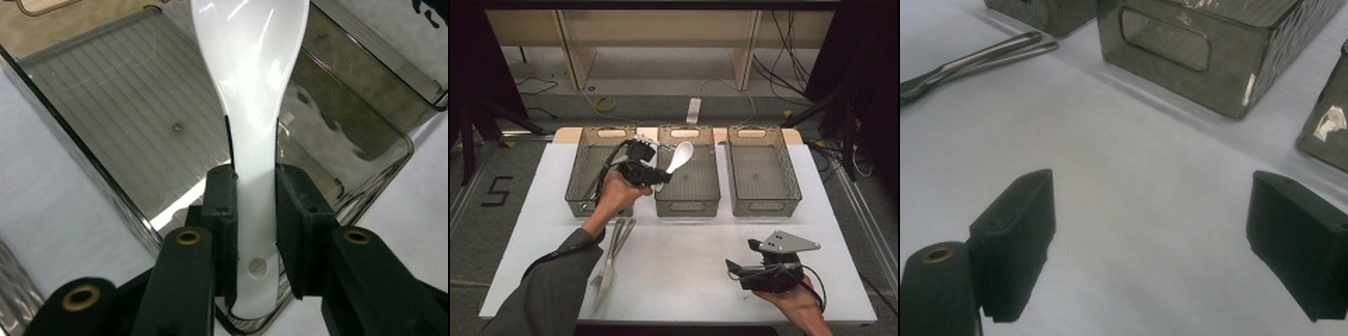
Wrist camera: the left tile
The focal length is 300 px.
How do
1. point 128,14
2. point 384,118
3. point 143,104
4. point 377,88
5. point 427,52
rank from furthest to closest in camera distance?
point 427,52
point 128,14
point 143,104
point 377,88
point 384,118

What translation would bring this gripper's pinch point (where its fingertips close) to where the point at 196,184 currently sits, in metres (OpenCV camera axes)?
(-0.032, 0.004, 0.113)

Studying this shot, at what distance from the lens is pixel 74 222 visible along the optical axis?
20.1 centimetres

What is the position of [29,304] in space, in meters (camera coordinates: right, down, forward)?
(-0.097, 0.068, 0.152)

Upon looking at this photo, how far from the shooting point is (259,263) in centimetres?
8.8

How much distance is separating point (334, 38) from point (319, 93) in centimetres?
5.0

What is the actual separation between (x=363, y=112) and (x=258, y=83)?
13.1 centimetres

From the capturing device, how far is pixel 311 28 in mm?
234

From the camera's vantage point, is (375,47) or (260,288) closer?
(260,288)

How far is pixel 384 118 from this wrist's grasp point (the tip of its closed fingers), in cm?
12.3

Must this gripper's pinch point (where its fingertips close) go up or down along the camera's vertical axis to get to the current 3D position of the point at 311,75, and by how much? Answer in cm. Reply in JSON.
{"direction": "up", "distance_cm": 7.1}

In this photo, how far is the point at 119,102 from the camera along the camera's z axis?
0.245 metres

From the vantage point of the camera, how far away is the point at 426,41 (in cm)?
31.3

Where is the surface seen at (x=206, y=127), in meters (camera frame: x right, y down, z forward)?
(-0.014, -0.033, 0.249)

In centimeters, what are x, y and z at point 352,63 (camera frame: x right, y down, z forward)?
(9.6, -7.8, 22.5)

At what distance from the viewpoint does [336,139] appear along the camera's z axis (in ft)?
0.887

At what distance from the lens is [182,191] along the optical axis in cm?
22.1

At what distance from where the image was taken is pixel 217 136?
0.247 metres

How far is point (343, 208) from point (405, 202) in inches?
2.95

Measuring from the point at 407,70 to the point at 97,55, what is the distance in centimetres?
31.7

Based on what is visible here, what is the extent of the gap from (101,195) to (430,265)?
0.254 metres

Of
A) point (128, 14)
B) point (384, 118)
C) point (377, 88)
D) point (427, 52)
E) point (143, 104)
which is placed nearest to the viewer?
point (384, 118)

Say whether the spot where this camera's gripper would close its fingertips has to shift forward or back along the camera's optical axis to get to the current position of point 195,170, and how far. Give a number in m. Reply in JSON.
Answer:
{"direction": "forward", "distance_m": 0.117}

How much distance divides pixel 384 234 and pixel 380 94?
109 mm

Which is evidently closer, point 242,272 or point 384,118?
point 242,272

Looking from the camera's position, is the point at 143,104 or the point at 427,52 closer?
the point at 143,104

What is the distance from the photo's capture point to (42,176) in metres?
0.211
